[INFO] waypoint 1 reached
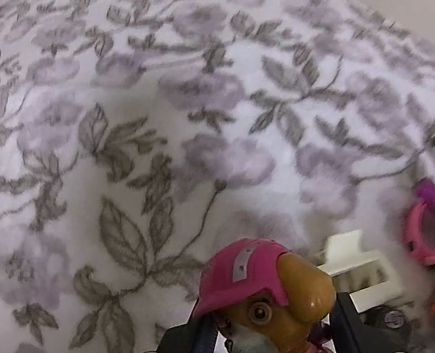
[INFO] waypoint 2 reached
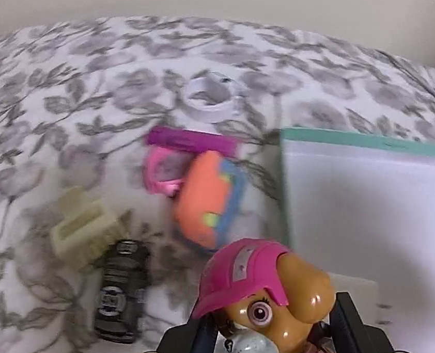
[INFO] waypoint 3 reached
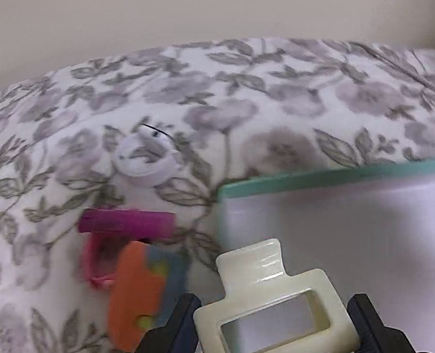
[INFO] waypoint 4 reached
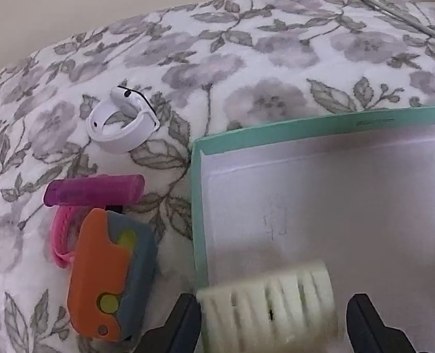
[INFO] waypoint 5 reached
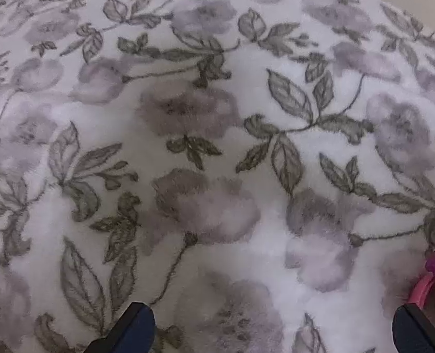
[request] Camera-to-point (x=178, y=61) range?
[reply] 24.9 cm
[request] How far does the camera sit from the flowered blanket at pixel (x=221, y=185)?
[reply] 19.8 cm
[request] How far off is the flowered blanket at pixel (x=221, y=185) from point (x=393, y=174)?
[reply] 12.2 cm
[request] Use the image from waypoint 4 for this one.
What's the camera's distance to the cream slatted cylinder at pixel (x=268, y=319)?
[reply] 9.8 cm
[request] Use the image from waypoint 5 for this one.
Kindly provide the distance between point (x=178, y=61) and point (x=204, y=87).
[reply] 3.9 cm
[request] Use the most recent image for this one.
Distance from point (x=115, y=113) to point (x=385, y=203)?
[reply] 20.2 cm
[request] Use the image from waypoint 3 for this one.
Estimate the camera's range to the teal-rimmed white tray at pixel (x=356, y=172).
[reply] 21.3 cm
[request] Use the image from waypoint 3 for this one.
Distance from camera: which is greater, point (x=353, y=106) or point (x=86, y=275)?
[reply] point (x=353, y=106)
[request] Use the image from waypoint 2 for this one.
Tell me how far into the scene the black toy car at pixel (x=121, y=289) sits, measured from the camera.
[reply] 18.1 cm
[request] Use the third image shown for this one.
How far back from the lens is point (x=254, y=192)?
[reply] 22.2 cm
